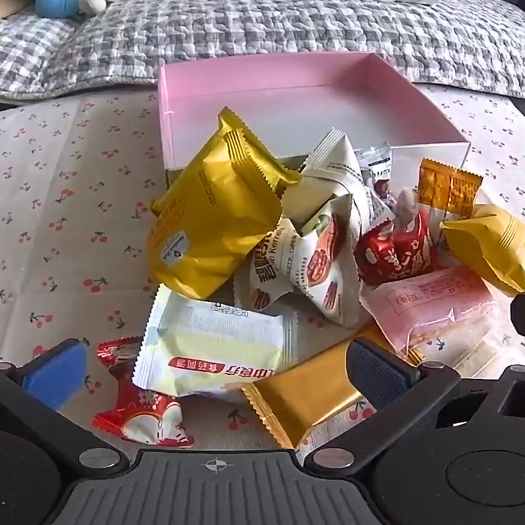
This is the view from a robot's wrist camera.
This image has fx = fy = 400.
Centring the red packet at (146, 417) horizontally in the photo means moving it to the right.
the pink box at (289, 98) is the destination; in depth from the camera, the red packet at (146, 417) goes farther
Seen from the camera, the offset of the pink box at (289, 98) from the gold snack packet at (221, 205) is 77 millimeters right, 142 millimeters up and 221 millimeters forward.
Considering only the image's vertical axis, the way the pink box at (289, 98) lies from the red packet at (146, 417) is up.
